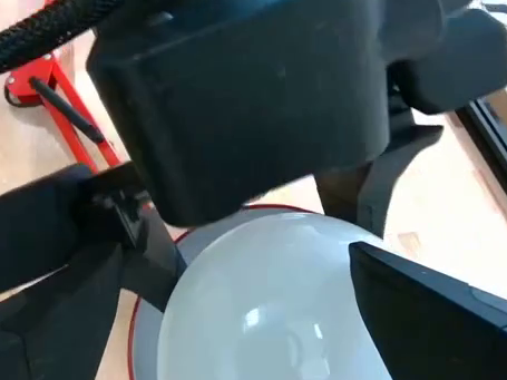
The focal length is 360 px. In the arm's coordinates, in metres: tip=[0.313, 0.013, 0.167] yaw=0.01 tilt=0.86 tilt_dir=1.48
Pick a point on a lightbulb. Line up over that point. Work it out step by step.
Lightbulb: at (270, 301)
Going straight down, the gripper lands at: (248, 261)
Error right in the image ≈ 0.011 m
Error up in the image ≈ -0.008 m
Image right, in the arm's axes = (cos(yaw), sin(yaw)) = (cos(0.01), sin(0.01)) = (1.000, 0.010)
Image up, in the arm's axes = (-sin(yaw), cos(yaw)) = (-0.010, 1.000)
Move = error right × image right + error up × image up = 0.011 × (1.000, 0.010) + (-0.008) × (-0.010, 1.000) = (0.011, -0.008) m
Goal = tip + move = (0.313, 0.013) + (0.011, -0.008) = (0.324, 0.005) m
Distance to move = √(0.011² + (-0.008)²) = 0.014 m
Lined up to begin with (within 0.02 m)? 0.014 < 0.02, so yes
